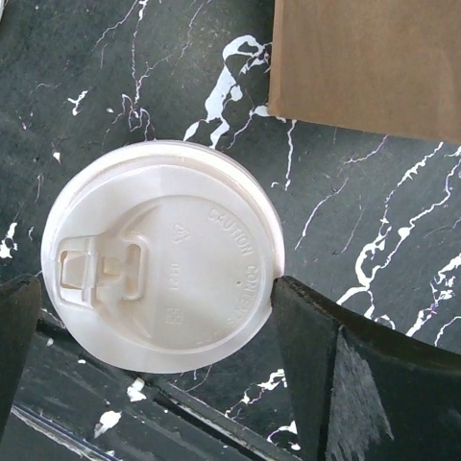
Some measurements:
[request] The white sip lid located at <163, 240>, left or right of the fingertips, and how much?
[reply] 0.4 cm right
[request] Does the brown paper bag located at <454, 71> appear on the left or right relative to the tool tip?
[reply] Right
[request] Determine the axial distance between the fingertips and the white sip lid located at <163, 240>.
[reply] 0.7 cm
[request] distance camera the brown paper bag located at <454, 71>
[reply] 8.7 cm
